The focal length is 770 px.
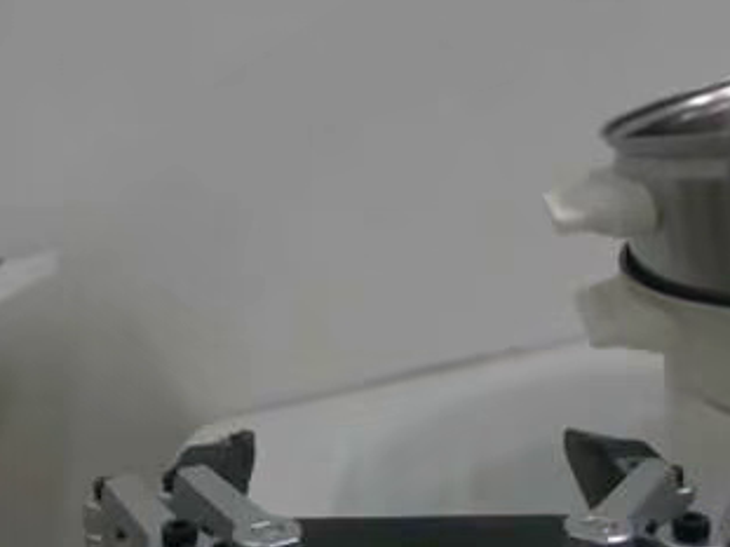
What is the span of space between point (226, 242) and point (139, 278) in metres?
0.097

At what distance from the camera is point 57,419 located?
812mm

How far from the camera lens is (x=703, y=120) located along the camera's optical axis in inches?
18.24

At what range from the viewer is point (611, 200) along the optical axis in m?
0.360

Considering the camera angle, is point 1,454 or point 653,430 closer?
point 653,430

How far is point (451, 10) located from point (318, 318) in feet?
1.026

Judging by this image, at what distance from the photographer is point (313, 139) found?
2.351ft

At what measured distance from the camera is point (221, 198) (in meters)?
0.738

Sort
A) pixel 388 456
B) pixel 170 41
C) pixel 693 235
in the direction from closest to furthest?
pixel 693 235
pixel 388 456
pixel 170 41

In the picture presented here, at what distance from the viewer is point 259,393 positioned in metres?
0.784

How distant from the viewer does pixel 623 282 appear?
0.395 meters

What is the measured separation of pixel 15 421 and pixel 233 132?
39.1 centimetres

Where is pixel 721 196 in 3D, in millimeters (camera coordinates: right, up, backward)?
(142, 31, -304)

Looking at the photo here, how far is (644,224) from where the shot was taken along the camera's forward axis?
1.157 feet

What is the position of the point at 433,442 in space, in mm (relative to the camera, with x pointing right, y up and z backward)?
(54, -133, -611)

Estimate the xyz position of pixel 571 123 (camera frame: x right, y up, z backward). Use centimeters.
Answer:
(18.6, 13.5, -69.2)

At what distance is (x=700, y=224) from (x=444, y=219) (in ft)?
1.349

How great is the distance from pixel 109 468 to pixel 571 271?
520 mm

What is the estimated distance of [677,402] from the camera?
389 millimetres

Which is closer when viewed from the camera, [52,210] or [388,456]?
[388,456]

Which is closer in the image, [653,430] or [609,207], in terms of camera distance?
[609,207]

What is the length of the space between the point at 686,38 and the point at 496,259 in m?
0.255

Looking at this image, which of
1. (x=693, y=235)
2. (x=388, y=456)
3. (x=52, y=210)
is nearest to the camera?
(x=693, y=235)
